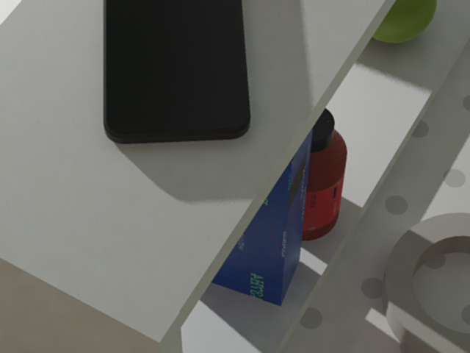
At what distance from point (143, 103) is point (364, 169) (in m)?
0.320

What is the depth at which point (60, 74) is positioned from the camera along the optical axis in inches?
25.56

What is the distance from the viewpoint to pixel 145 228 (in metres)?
0.599

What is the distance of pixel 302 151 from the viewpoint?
0.729 metres

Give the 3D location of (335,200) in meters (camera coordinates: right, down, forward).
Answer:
(0.069, 0.016, 0.853)

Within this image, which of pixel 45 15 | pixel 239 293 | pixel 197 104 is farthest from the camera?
pixel 239 293

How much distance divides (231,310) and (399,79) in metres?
0.237

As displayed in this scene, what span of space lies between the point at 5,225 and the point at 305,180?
0.780 ft

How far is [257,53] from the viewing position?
65.7 centimetres

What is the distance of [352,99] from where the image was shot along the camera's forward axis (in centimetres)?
94.9

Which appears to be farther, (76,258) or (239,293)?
(239,293)

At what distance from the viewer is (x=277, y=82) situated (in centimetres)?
64.7

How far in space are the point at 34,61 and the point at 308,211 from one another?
262mm

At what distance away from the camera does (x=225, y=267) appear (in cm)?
83.5

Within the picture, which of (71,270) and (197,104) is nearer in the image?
(71,270)

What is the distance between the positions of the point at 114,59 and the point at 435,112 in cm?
38.7

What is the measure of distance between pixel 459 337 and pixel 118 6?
0.337m

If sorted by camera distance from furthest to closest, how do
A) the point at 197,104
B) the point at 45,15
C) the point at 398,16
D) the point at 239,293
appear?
the point at 398,16
the point at 239,293
the point at 45,15
the point at 197,104

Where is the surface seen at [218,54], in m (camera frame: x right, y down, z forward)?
(-0.009, -0.064, 0.647)

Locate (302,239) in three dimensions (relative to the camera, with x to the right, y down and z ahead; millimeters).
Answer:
(48, 44, 879)

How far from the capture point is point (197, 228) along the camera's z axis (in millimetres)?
599

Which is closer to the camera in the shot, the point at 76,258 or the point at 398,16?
the point at 76,258

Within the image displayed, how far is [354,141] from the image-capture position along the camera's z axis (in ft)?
3.043
